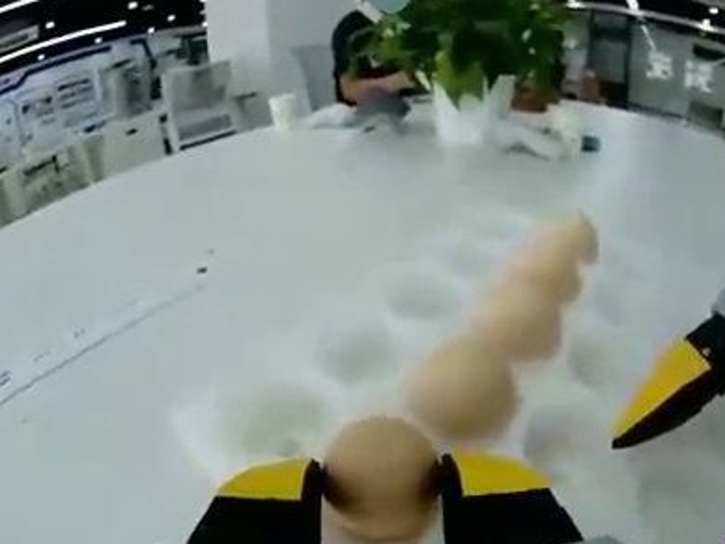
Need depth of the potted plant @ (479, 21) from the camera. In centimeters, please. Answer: It's roughly 45.7 centimeters from the lens.
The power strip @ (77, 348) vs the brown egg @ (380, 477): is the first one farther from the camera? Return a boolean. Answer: True
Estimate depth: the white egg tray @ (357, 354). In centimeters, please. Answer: 17.9 centimeters from the camera.
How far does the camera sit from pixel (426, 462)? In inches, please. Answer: I'd say 4.0 inches.
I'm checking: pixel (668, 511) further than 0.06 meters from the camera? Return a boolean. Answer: True
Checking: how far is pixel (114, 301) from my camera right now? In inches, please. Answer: 11.3 inches.
